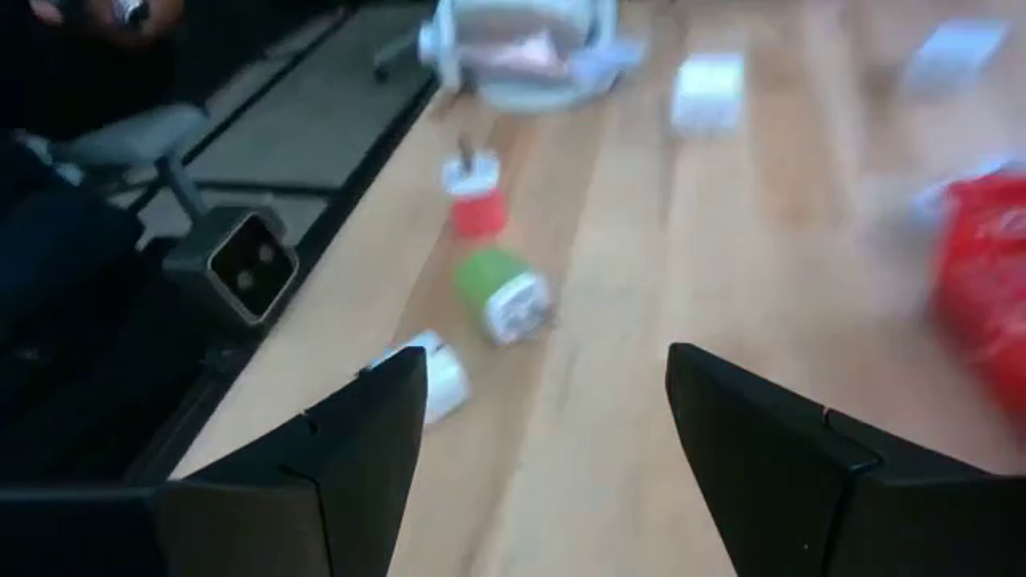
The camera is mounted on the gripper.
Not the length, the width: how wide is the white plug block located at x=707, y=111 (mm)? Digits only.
42
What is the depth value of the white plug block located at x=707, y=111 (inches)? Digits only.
12.5
